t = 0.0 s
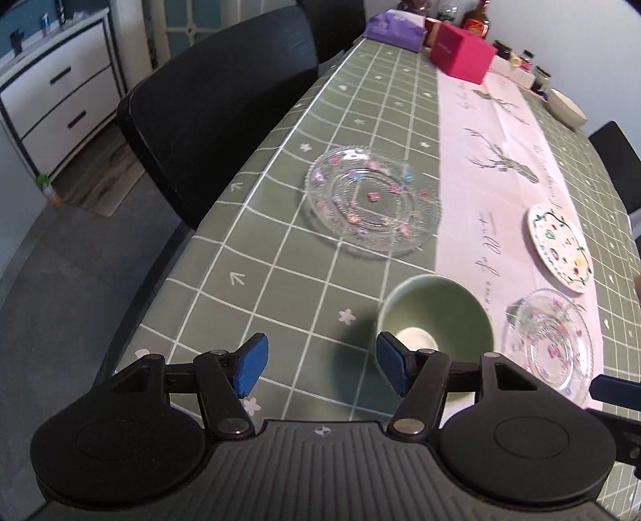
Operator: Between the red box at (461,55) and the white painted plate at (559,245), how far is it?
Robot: 0.490 m
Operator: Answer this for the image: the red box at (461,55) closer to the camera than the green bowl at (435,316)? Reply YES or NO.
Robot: NO
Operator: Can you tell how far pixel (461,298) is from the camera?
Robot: 0.214 m
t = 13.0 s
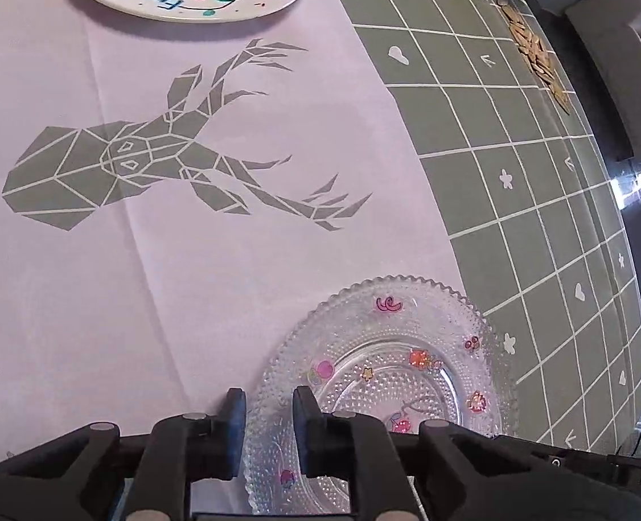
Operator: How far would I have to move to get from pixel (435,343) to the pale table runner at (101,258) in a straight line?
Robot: 0.152 m
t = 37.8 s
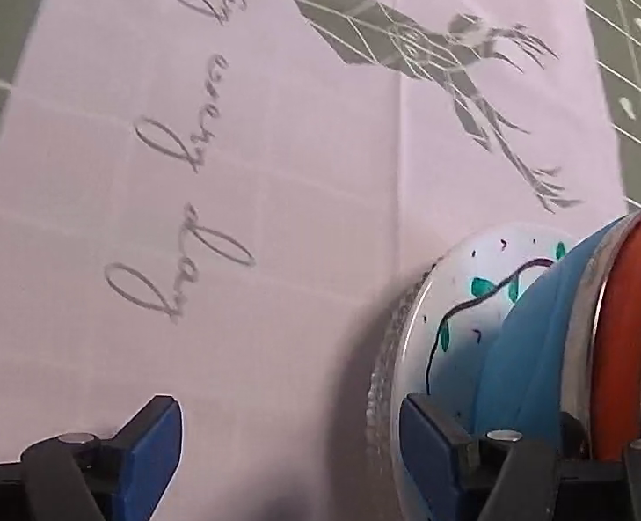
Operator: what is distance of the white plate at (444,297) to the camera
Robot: 0.213 m
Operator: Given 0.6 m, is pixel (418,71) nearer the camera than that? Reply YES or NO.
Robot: YES
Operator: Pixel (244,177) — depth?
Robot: 0.212 m
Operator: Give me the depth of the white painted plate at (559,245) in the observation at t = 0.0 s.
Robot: 0.324 m
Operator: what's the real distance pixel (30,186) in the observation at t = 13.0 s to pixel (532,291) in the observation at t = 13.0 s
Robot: 0.280 m
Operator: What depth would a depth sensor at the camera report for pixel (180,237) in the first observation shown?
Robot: 1.103 m
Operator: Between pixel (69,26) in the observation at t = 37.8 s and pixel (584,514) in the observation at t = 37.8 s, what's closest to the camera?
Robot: pixel (584,514) in the observation at t = 37.8 s
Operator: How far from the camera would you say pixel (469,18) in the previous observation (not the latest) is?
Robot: 0.293 m
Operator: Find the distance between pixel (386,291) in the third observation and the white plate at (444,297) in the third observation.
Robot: 0.023 m
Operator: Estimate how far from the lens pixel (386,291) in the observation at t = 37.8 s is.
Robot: 0.228 m
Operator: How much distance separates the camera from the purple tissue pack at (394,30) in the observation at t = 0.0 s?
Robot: 0.562 m
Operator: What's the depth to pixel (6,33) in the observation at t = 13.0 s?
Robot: 0.144 m
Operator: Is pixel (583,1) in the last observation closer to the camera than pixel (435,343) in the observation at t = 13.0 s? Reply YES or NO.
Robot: NO
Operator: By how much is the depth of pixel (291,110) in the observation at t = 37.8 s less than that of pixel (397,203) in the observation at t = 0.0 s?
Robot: 0.084 m
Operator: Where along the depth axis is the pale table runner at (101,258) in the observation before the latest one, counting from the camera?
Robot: 0.148 m
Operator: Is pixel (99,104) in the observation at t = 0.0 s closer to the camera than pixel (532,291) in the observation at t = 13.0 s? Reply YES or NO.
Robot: NO
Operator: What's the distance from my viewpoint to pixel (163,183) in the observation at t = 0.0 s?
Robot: 0.222 m
